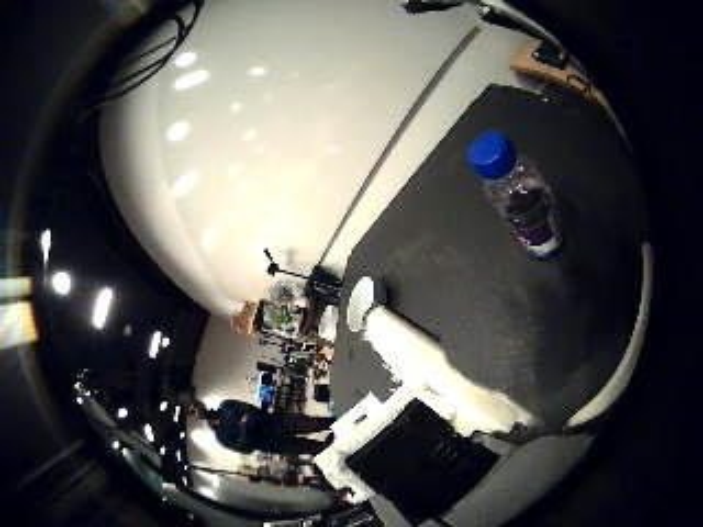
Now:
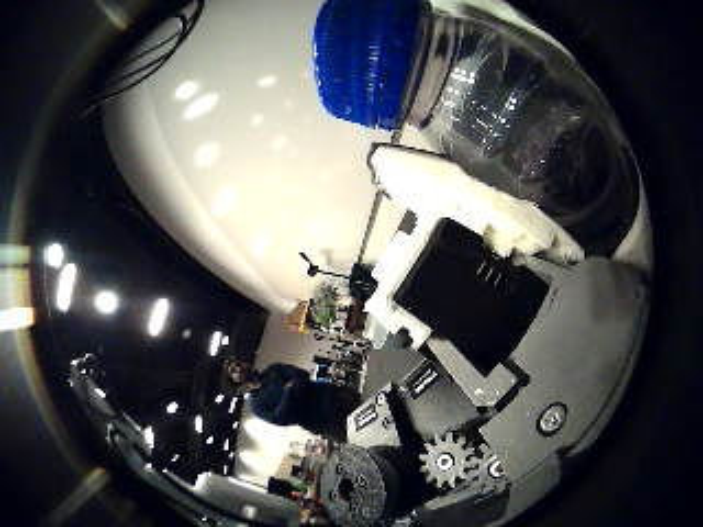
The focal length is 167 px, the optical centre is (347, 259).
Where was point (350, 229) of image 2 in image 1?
[318, 231]
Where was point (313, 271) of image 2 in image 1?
[273, 269]
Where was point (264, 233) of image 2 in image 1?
[227, 226]
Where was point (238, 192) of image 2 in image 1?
[212, 178]
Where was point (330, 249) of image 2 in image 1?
[294, 248]
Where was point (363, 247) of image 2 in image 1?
[327, 249]
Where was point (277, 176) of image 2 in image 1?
[260, 171]
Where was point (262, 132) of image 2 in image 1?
[260, 125]
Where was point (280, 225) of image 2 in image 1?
[247, 219]
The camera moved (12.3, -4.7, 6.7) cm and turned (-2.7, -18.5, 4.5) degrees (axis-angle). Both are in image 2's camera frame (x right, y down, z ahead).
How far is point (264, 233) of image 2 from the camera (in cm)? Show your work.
In image 1: (227, 226)
Lens distortion: too large to triangulate
Estimated depth: about 125.5 cm
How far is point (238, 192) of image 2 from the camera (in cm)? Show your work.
In image 1: (212, 178)
Lens distortion: too large to triangulate
Estimated depth: about 89.8 cm
